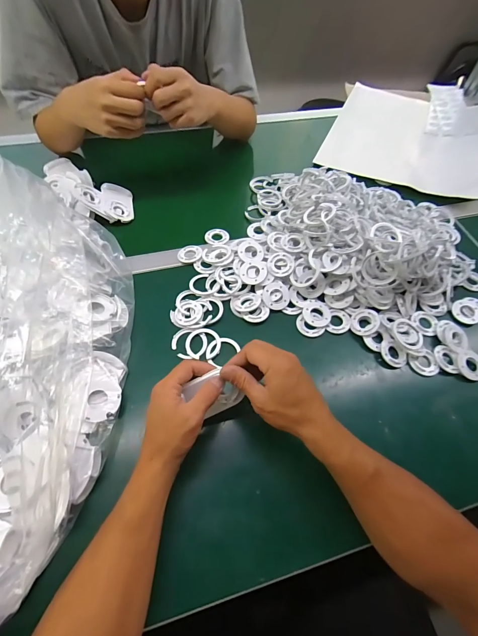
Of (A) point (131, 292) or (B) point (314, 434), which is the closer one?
(B) point (314, 434)

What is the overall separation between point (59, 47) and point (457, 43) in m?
1.985

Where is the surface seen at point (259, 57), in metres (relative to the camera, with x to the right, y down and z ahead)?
(0.123, -1.573, 1.848)

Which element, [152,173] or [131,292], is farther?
[152,173]

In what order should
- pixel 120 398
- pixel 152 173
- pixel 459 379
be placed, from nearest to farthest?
pixel 120 398 → pixel 459 379 → pixel 152 173

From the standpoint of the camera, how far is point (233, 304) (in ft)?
1.612

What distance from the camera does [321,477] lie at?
1.203 ft

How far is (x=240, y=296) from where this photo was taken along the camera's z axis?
1.645 feet

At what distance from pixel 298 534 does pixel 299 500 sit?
0.033 m

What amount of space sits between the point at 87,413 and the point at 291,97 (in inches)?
93.12

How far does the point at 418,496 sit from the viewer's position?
30.8cm

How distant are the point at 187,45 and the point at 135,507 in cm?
79.2

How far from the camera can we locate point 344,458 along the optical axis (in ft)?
1.006

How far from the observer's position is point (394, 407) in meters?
0.419

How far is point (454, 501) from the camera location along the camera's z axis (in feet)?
1.196

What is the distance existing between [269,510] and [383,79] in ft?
7.772

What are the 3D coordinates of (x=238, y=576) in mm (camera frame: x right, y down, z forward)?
(-1, 269, 319)

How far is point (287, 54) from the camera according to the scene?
1.854 meters

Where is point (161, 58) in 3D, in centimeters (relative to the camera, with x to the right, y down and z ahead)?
(-15.5, -51.9, 61.2)

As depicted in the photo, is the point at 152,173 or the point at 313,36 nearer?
the point at 152,173

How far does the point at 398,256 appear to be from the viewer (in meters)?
0.440

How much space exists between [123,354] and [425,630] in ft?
1.942

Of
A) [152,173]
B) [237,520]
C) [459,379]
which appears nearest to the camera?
[237,520]
